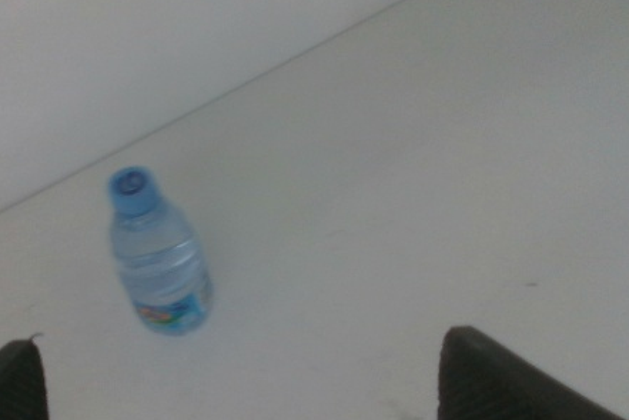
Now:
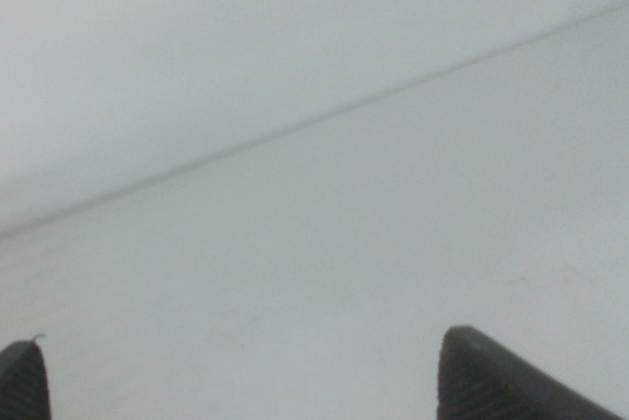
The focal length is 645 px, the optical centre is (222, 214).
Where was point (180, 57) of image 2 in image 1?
out of view
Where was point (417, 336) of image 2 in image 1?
[245, 295]
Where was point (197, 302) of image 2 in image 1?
[51, 305]
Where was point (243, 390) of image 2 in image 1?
[98, 372]
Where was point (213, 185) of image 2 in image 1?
[58, 201]
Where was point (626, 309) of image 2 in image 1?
[411, 239]
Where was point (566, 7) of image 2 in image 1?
[341, 7]
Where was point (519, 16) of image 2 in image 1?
[302, 18]
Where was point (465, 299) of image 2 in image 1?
[283, 256]
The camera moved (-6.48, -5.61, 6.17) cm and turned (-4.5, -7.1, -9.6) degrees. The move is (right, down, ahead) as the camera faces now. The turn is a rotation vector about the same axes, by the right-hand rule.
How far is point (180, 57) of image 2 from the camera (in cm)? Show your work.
Match in image 1: out of view, so can't triangulate
Depth ≈ 49.6 cm
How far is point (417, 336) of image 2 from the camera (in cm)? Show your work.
Match in image 1: (245, 295)
Lens distortion: small
Corrected for the turn = (245, 295) rotated by (4.5, 7.1, 9.6) degrees = (315, 254)
Shift in x = 315 - 417 = -102 px
Pixels from centre = 315 - 222 = 93 px
Depth = (focal length × move right - pixels from centre × move ahead) / shift = (645 × (-6.48) - 93 × 6.17) / (-102) = (-4179.6 - 573.81) / (-102) = -4753.41 / (-102) = 46.6 cm
